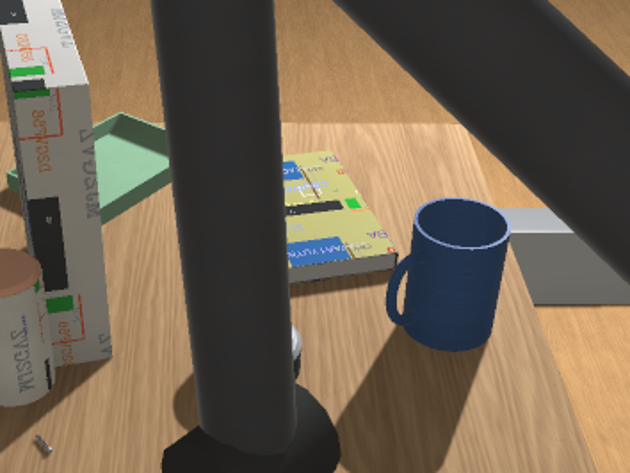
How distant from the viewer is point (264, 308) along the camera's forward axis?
622 mm

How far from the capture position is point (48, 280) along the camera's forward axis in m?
0.875

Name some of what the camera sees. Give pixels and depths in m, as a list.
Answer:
- box [56,169]: 0.824 m
- can [8,326]: 0.830 m
- mug [451,274]: 0.925 m

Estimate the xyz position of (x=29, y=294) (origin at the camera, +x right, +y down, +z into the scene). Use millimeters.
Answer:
(-224, 45, 829)

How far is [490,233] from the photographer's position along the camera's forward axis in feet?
3.213

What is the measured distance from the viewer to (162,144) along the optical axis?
1264mm

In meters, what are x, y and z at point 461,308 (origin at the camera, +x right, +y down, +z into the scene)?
(0.129, 0.064, 0.944)

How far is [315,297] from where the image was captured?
1.030 meters

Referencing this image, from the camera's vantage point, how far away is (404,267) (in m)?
0.920

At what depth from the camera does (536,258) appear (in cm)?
254.1

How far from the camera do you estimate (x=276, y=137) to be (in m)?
0.585
